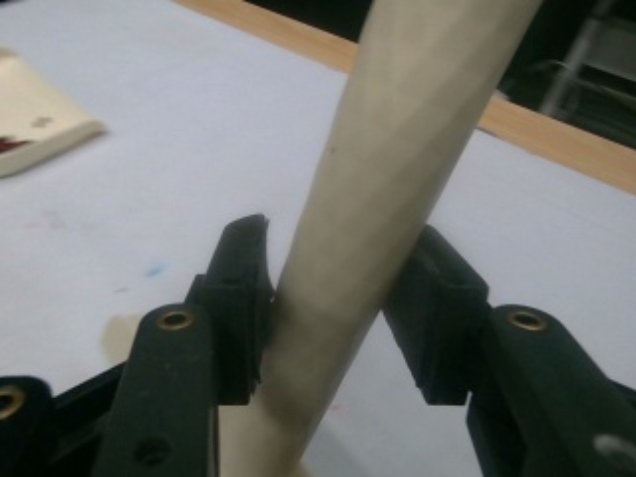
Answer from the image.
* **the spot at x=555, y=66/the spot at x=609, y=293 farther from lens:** the spot at x=555, y=66
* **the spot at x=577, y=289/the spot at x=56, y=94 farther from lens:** the spot at x=56, y=94
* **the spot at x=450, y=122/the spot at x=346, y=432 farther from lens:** the spot at x=346, y=432
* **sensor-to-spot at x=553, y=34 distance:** 1.460 m
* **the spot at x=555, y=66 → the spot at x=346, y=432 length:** 1.657 m
